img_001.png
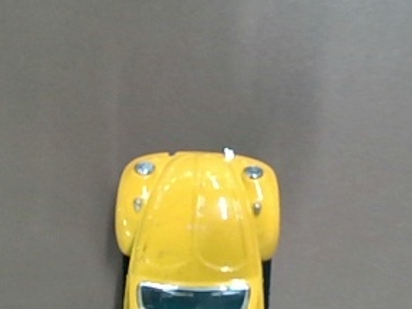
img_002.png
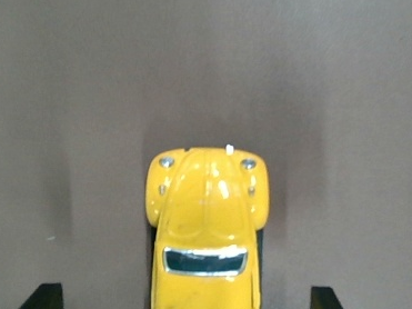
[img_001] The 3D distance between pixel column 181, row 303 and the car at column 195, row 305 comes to 4mm.
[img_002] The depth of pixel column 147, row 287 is 188mm.
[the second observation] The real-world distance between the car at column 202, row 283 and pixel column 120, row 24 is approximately 107mm.
